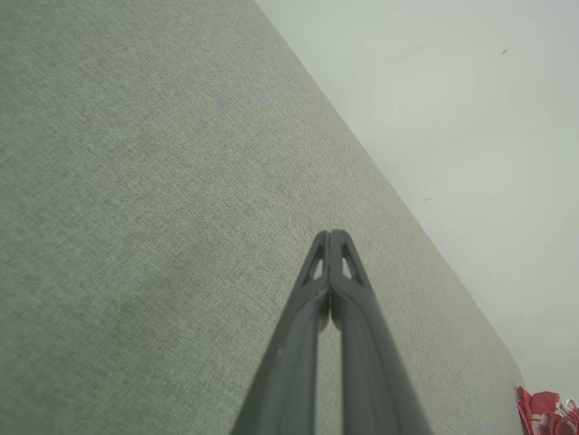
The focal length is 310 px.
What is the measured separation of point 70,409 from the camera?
12.0 centimetres

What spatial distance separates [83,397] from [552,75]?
2.259 ft

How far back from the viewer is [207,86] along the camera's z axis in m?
0.259

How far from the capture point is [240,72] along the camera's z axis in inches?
12.33

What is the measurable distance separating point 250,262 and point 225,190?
0.053 metres

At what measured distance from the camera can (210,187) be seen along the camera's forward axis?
0.207m

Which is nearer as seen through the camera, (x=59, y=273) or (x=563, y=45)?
(x=59, y=273)

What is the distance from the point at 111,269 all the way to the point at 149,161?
0.067 metres

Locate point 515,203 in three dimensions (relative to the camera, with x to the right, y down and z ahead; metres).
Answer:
(0.461, -0.031, 0.563)

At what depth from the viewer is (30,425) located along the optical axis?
11.1 cm

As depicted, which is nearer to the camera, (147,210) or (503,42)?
(147,210)

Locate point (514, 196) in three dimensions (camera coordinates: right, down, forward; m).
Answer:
(0.456, -0.045, 0.562)

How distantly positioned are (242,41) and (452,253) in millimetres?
603

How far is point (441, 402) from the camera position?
0.975ft

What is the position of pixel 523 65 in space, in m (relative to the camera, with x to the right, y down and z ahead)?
(0.392, -0.258, 0.464)

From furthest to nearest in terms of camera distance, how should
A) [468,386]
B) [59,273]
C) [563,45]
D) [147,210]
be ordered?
1. [563,45]
2. [468,386]
3. [147,210]
4. [59,273]

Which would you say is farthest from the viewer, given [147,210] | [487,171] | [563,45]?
[487,171]

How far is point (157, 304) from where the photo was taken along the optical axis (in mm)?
155

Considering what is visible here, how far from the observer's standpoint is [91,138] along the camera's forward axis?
169 millimetres

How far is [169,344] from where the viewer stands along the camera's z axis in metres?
0.151

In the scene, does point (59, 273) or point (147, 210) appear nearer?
point (59, 273)

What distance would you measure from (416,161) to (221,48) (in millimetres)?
438

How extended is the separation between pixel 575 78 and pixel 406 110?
277mm
